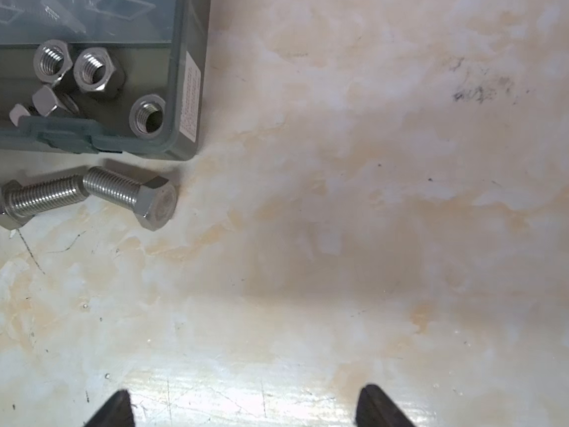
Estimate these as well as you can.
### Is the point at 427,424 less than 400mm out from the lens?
yes

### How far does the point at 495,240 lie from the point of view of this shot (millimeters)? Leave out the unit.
174

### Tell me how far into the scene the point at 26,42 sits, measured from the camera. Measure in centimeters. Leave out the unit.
19.0

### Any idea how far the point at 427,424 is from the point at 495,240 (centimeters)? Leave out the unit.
9.0

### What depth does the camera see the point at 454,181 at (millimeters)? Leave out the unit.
177

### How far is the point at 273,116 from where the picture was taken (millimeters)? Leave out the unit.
185

